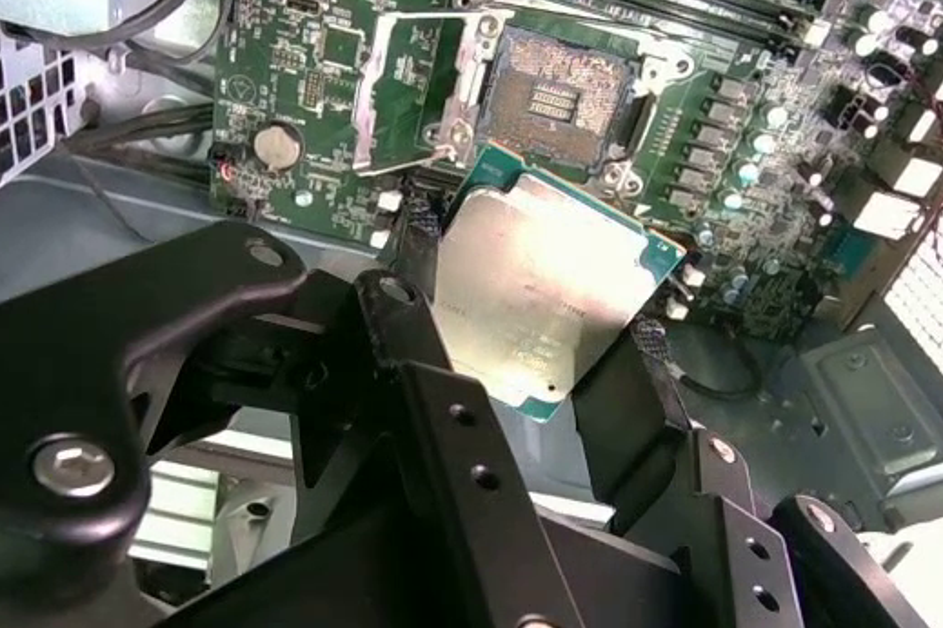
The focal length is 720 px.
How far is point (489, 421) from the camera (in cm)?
8.9
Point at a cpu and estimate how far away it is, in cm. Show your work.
Position in the image: (551, 293)
Opposite edges: (440, 237), (617, 338)
Size in pixels = √((617 − 440)² + (338 − 237)²) = 204 px
Real size ≈ 4.2 cm
Distance = focal length × real size ÷ size in pixels = 720 × 4.2 ÷ 204 = 14.8 cm
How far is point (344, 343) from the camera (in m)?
0.108
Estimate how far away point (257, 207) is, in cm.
34.2
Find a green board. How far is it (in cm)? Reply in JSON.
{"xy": [313, 17], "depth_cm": 29.1}
